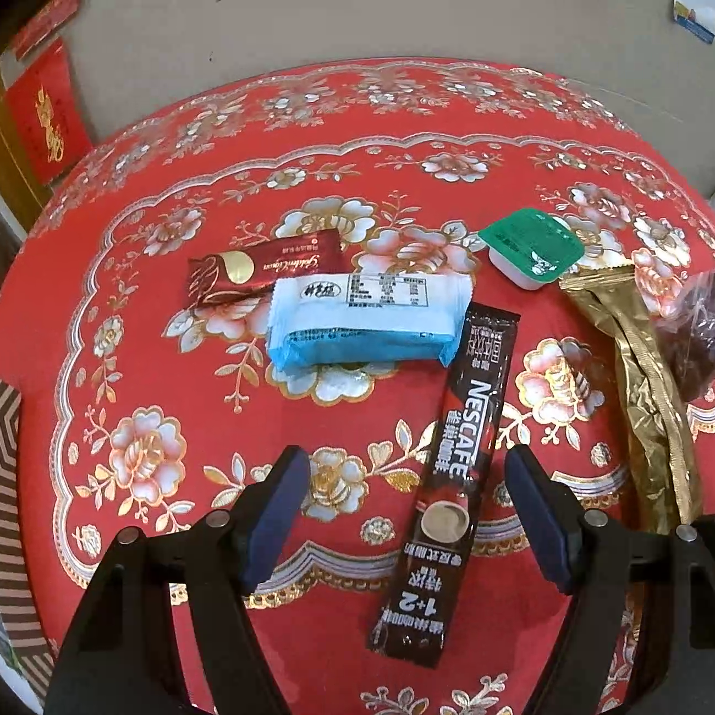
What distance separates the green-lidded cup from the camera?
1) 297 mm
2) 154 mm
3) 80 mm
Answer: 2
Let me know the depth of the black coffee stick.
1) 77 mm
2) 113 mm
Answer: 2
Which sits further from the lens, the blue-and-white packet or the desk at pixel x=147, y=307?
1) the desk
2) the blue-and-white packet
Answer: 1
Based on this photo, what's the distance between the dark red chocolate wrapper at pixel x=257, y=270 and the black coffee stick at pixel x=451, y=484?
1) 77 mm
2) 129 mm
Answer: 2
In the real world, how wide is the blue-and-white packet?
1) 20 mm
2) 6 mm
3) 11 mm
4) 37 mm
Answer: 4
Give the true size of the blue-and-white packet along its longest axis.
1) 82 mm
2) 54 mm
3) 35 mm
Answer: 1
